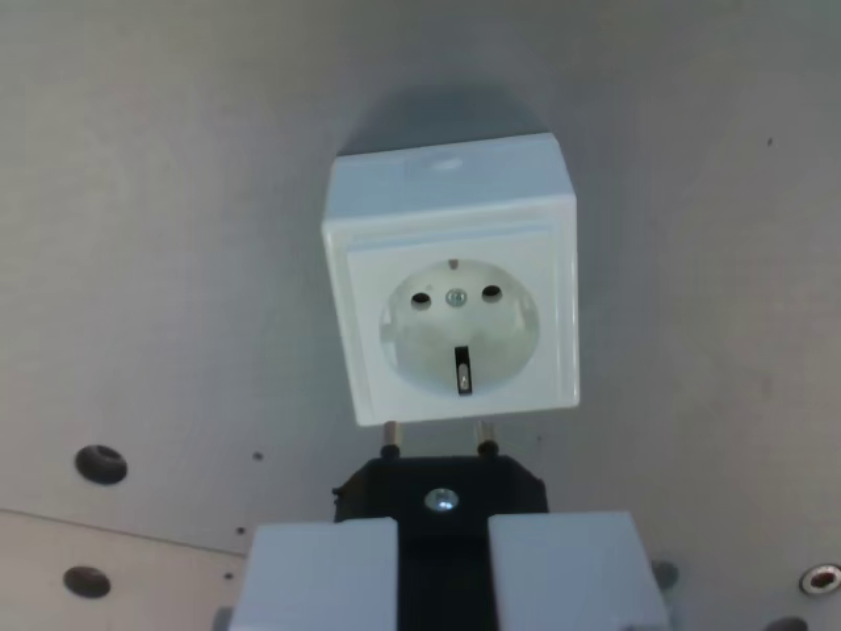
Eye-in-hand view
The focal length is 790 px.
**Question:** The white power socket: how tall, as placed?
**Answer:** Roughly 5.1 cm

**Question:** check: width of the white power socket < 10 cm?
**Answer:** Yep

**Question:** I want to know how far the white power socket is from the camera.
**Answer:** Roughly 19.4 cm

